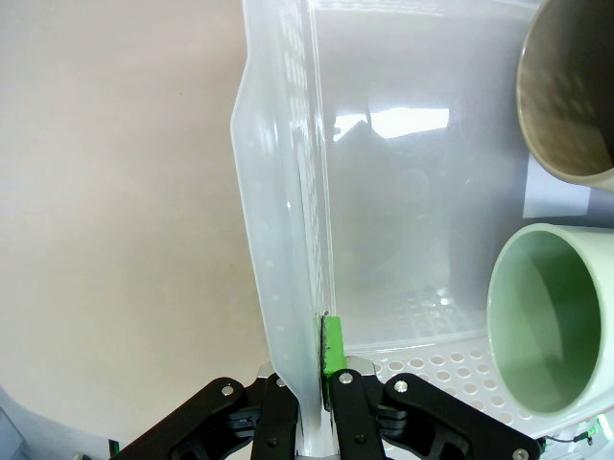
> depth check: point x=398, y=322 vs point x=283, y=365, which is farther
Answer in a sentence.
Point x=398, y=322 is further away.
> Depth-wise, point x=16, y=155 or point x=497, y=52: which comes first? Answer in a sentence.
Point x=497, y=52 is closer to the camera.
> Need depth of point x=75, y=306 from the camera. Tell me briefly.
Looks like 0.221 m.
